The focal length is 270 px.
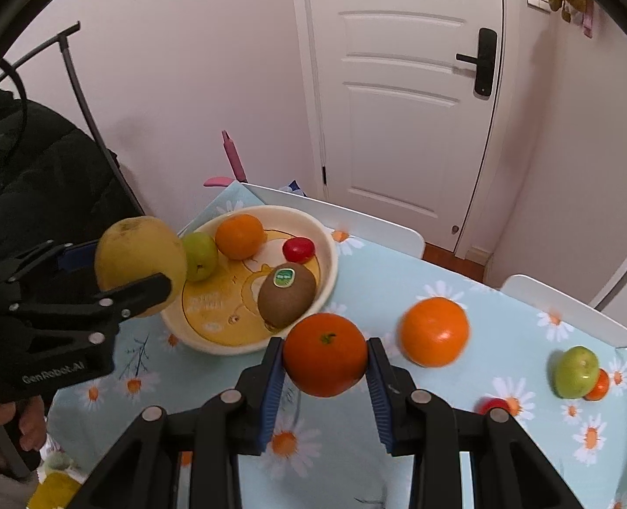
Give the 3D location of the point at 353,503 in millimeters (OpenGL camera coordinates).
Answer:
(29, -186, -134)

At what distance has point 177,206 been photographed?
774 mm

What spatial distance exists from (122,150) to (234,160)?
361mm

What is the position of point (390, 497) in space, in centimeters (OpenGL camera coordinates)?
(5.7, -18.3, -13.3)

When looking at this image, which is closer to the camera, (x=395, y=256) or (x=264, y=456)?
(x=264, y=456)

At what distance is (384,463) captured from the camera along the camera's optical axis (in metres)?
0.15

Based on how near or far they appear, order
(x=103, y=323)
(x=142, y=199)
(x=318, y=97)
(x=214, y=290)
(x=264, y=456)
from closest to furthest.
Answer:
(x=103, y=323) < (x=264, y=456) < (x=214, y=290) < (x=142, y=199) < (x=318, y=97)

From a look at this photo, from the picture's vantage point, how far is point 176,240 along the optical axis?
6.56 inches

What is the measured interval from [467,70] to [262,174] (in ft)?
3.01

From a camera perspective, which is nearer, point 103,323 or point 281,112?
point 103,323

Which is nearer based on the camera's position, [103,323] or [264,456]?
[103,323]

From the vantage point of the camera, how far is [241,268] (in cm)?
30.6

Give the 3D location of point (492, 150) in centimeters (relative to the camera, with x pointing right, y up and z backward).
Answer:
(68.6, 42.5, -81.4)

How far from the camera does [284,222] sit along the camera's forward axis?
33.3 cm

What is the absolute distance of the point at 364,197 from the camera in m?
1.36

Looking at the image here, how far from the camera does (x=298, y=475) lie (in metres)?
0.15

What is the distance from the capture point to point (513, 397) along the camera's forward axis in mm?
169

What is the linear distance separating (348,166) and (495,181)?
70.2 centimetres

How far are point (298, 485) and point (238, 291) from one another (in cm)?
20.3

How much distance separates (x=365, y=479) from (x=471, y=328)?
17.4 centimetres

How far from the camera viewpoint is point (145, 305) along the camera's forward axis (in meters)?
0.13

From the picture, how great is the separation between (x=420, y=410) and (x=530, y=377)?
0.23 meters

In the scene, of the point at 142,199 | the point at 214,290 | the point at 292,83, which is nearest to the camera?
the point at 214,290
